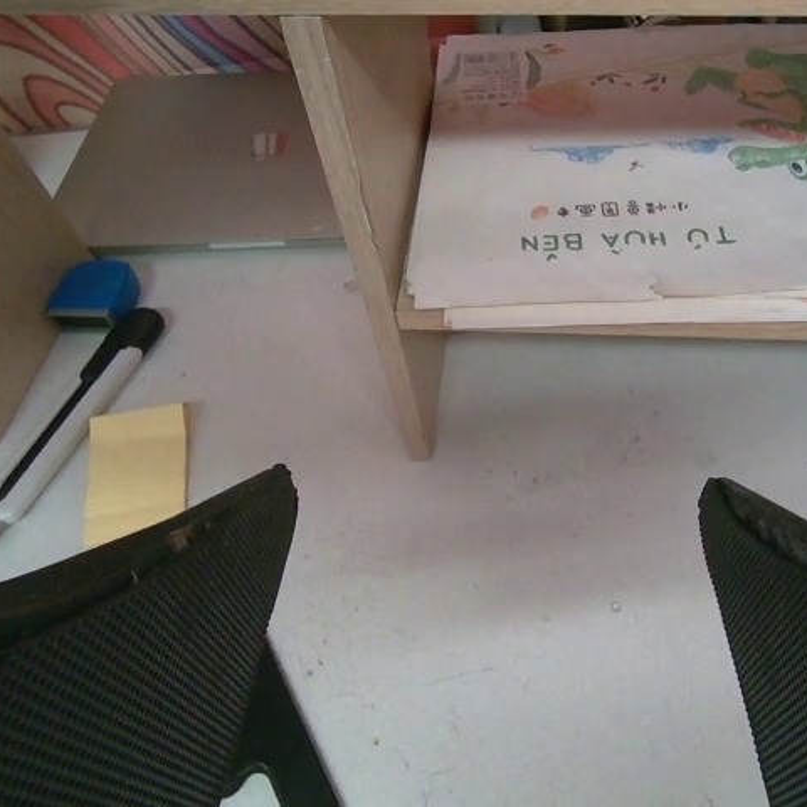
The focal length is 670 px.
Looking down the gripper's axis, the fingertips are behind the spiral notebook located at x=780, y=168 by 17.8 centimeters.
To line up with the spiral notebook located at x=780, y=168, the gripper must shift right.
